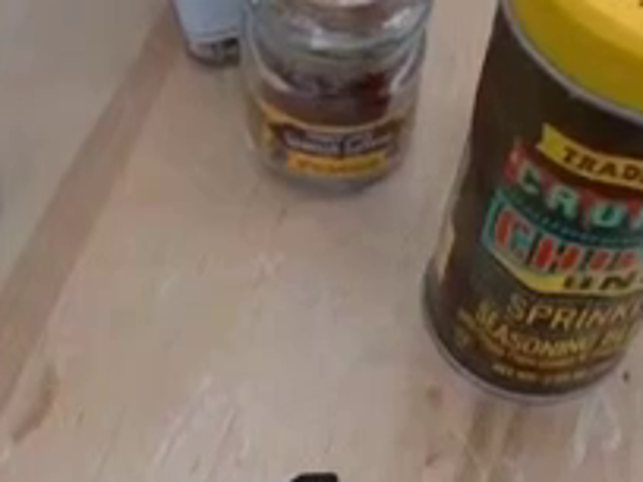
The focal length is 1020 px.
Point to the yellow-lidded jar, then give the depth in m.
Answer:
(641,105), 0.140 m

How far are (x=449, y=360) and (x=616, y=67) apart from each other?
0.342ft

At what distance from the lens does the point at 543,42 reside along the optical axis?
0.146 m

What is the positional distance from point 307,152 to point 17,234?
0.070 meters

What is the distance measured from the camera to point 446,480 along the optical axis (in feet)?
0.702

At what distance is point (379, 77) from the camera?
21.9 cm

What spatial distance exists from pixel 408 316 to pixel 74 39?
0.115 metres

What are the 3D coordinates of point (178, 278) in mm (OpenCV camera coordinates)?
(-32, 9, 238)

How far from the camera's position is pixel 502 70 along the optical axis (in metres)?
0.158

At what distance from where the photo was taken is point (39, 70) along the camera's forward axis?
0.882ft

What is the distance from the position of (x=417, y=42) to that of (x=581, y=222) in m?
0.072

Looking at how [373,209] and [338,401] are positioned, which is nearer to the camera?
[338,401]

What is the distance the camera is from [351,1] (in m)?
0.207

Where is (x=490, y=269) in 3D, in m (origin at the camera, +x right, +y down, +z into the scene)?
(0.032, 0.006, 0.191)

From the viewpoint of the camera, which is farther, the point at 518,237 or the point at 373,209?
the point at 373,209

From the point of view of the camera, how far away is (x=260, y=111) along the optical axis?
0.238 metres

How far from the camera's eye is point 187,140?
0.259 meters

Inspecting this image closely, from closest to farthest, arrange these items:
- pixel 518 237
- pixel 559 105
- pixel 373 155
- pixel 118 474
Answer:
pixel 559 105 → pixel 518 237 → pixel 118 474 → pixel 373 155
